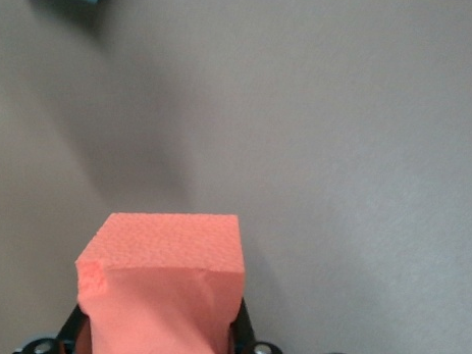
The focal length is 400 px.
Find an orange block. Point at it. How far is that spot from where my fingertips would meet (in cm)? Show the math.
Where the fingertips would meet: pixel (162, 328), depth: about 16.4 cm
Orange block: pixel (160, 275), depth: about 13.4 cm
Forward = object depth - fingertip depth = 13.4 - 16.4 = -3.0 cm
Right of the fingertips: about 0.1 cm
Down from the fingertips: about -2.9 cm
Total distance = sqrt(forward^2 + right^2 + down^2) = sqrt((-3.0)^2 + 0.1^2 + (-2.9)^2) = 4.2 cm
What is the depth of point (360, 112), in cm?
25.2
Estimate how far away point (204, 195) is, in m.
0.283
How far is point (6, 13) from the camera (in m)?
0.275
